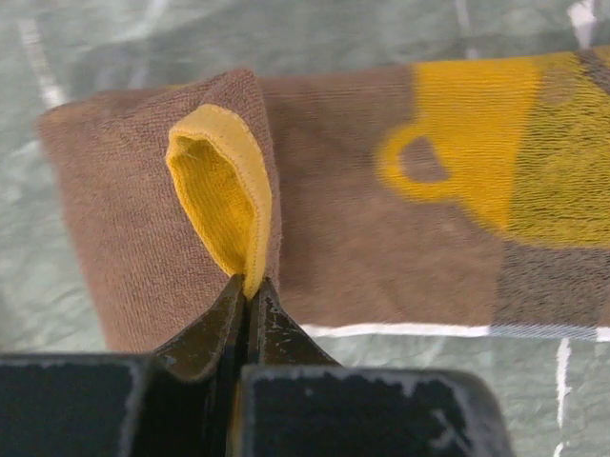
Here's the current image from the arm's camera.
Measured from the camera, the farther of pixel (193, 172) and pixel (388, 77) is pixel (388, 77).
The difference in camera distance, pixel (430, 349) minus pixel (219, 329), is 133mm.
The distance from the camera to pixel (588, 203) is 179mm.
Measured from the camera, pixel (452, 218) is 186mm away.
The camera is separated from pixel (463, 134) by 171mm.
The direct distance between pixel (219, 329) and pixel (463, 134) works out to 130mm.
